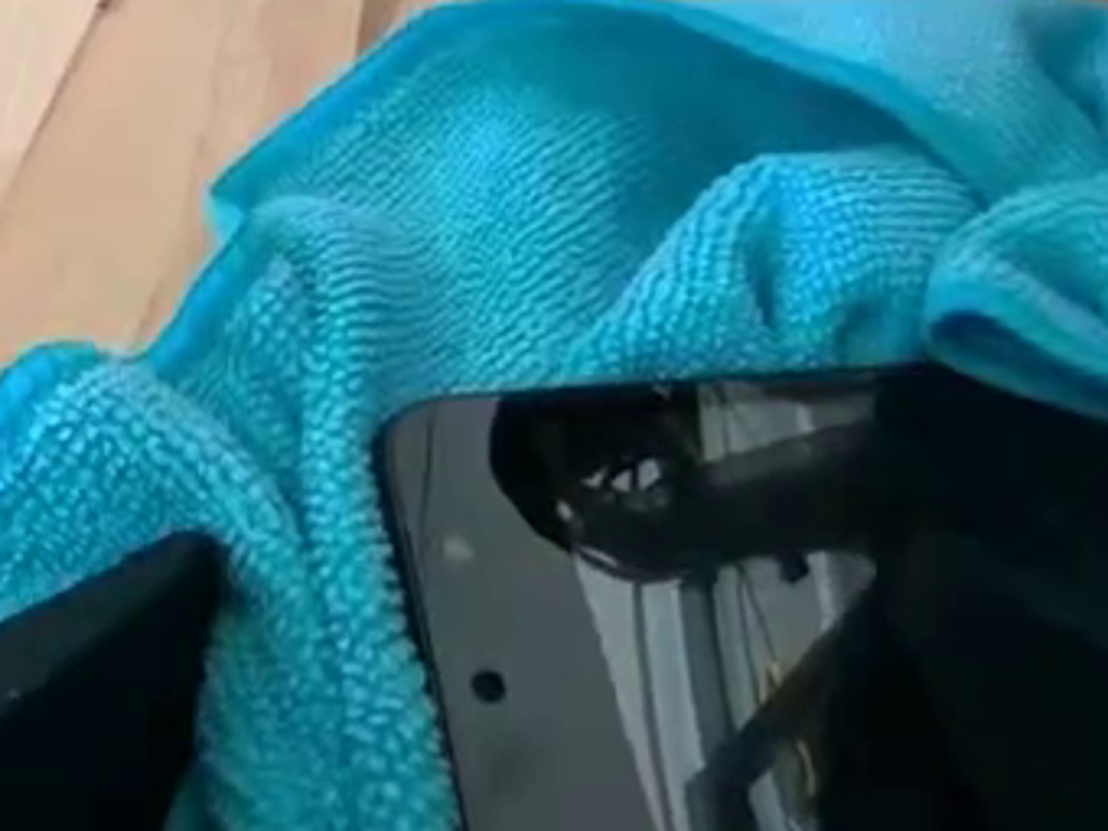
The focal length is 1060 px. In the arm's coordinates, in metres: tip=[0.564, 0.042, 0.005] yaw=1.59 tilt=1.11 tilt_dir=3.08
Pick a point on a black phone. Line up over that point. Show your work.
Black phone: at (630, 656)
Where the gripper would land: (566, 581)
Error right in the picture ≈ 0.005 m
Error up in the picture ≈ -0.010 m
Picture right, in the arm's axes = (cos(yaw), sin(yaw)) = (cos(1.59), sin(1.59)) = (-0.019, 1.000)
Picture up, in the arm's axes = (-sin(yaw), cos(yaw)) = (-1.000, -0.019)
Move = error right * picture right + error up * picture up = 0.005 * (-0.019, 1.000) + (-0.010) * (-1.000, -0.019) = (0.010, 0.005) m
Goal = tip + move = (0.564, 0.042) + (0.010, 0.005) = (0.574, 0.047) m
Length of the move = sqrt(0.010^2 + 0.005^2) = 0.011 m
Already lined up (within 0.02 m)? 0.011 < 0.02, so yes
